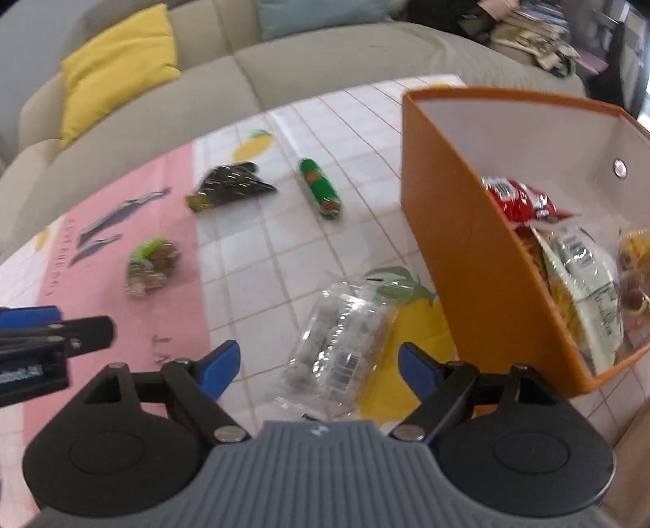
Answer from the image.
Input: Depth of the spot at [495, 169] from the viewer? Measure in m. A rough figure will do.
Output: 0.25 m.
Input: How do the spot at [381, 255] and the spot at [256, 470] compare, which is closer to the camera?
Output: The spot at [256, 470].
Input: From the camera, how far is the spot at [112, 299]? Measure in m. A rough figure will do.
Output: 0.27 m.
